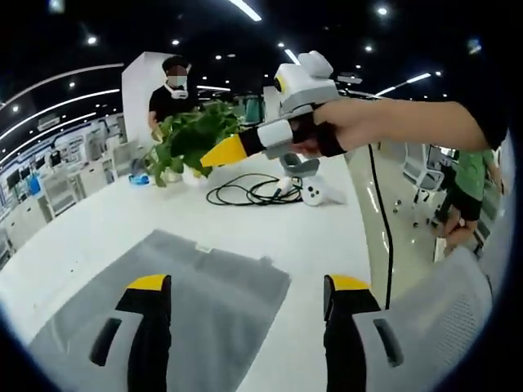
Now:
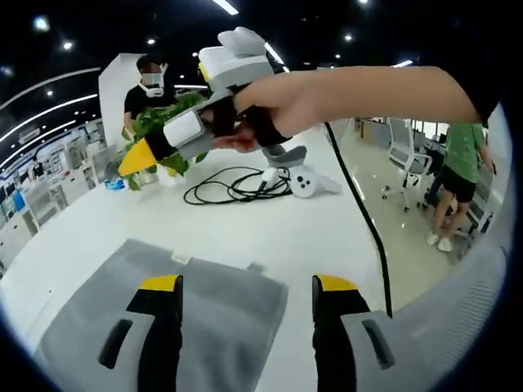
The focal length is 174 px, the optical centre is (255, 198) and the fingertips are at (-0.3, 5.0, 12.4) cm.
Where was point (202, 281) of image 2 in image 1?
[220, 268]
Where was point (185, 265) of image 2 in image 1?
[208, 254]
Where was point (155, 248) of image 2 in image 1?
[181, 239]
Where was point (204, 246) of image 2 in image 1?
[224, 240]
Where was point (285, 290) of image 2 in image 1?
[288, 279]
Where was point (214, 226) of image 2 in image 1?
[233, 224]
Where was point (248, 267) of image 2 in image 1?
[259, 259]
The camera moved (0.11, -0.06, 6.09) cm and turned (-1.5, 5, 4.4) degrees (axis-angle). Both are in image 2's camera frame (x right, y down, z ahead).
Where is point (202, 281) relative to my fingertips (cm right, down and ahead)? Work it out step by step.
In image 1: (220, 268)
Lens distortion: too large to triangulate
Depth: about 22.7 cm
Right of the camera: about -7.9 cm
Down from the camera: about 12.2 cm
From the fingertips = (right, down, depth) - fingertips = (-7.9, 12.2, 22.7) - (-0.3, 5.0, 12.4) = (-7.6, 7.2, 10.3) cm
If I closed now, would that point be between the fingertips? no
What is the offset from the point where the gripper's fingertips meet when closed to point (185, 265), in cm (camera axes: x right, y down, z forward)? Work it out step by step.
In image 1: (208, 254)
Lens distortion: too large to triangulate
Depth: about 25.5 cm
Right of the camera: about -11.5 cm
Down from the camera: about 10.9 cm
From the fingertips = (right, down, depth) - fingertips = (-11.5, 10.9, 25.5) - (-0.3, 5.0, 12.4) = (-11.2, 5.9, 13.1) cm
If I closed now, would that point be between the fingertips? no
